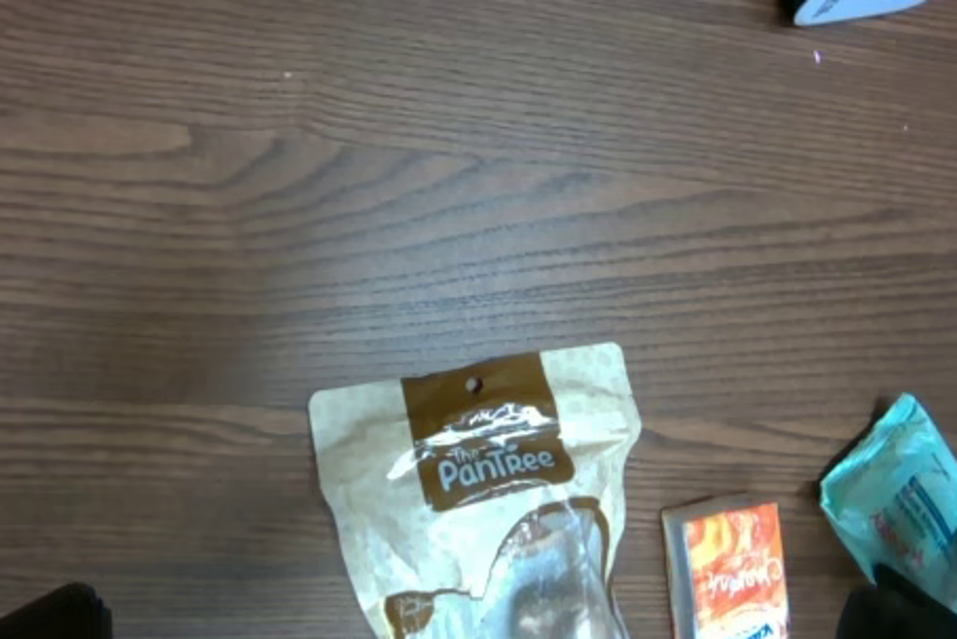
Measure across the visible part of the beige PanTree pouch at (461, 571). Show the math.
Real size ≈ 12.5 cm
Edge pixels: (352, 585), (614, 553)
Apparent size = √((614 - 352)² + (585 - 553)²) = 264 px
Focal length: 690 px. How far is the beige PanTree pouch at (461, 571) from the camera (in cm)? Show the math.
Distance from the camera = focal length × real size / apparent size = 690 × 12.5 / 264 = 32.7 cm
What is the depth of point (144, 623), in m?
0.306
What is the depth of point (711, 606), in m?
0.331
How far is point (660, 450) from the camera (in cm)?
35.0
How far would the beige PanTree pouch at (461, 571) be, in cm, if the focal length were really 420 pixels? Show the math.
Distance from the camera = focal length × real size / apparent size = 420 × 12.5 / 264 = 19.9 cm
